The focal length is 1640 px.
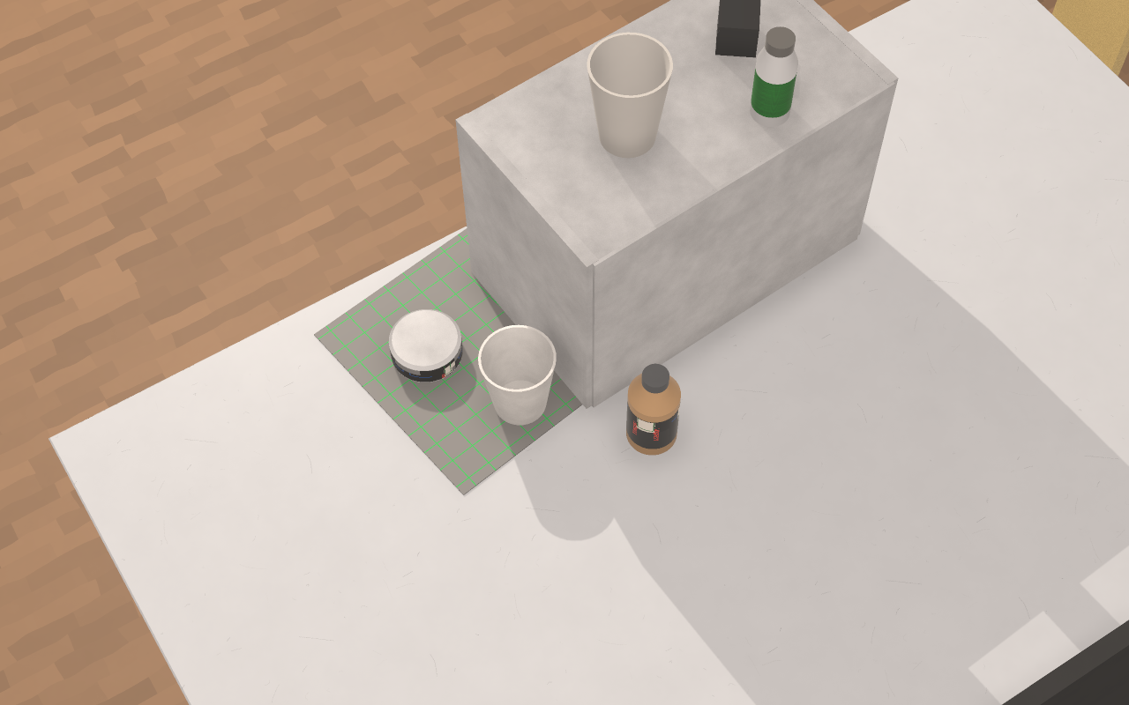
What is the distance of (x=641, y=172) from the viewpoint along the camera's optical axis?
171.4cm

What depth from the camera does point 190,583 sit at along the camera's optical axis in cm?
179.4

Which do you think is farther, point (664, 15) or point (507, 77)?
point (507, 77)

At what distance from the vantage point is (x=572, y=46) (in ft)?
11.092

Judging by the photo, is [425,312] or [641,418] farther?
[425,312]

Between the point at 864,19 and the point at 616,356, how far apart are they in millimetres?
1810

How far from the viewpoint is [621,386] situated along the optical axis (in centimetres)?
190.6

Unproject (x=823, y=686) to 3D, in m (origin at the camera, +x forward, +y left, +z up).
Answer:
(1.726, -0.273, -0.352)

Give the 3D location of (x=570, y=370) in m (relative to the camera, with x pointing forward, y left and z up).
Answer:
(1.876, -0.007, -0.021)

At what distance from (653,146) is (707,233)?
110mm

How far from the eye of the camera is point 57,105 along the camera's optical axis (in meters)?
3.313

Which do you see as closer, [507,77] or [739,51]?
[739,51]

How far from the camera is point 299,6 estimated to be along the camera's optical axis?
3446mm

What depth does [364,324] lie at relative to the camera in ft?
6.446

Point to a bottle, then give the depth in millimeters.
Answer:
[653,411], 1791 millimeters

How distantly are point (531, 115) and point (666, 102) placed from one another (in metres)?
0.146

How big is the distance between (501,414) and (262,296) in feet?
4.254

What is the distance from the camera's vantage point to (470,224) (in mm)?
1903
